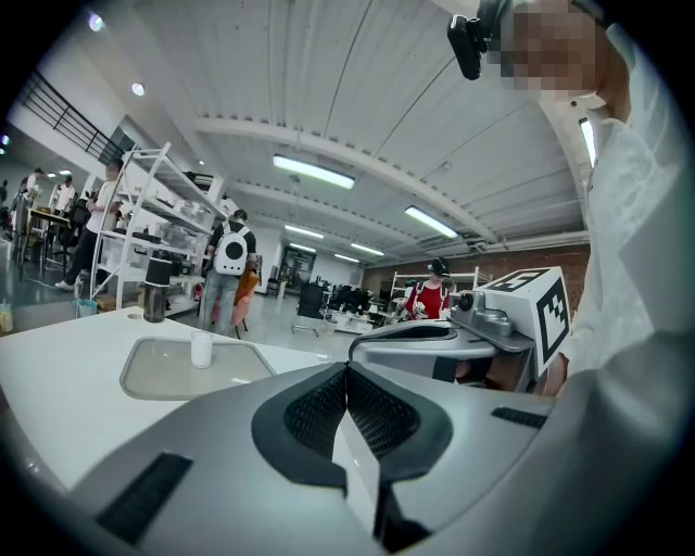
For this image, determine the depth of the cup seen at x=200, y=349. Tell me briefly.
0.3 metres, roughly.

How far are the spot at x=430, y=169 and the spot at x=286, y=268 from each other? Tell me briefly.
Around 4.2 metres.

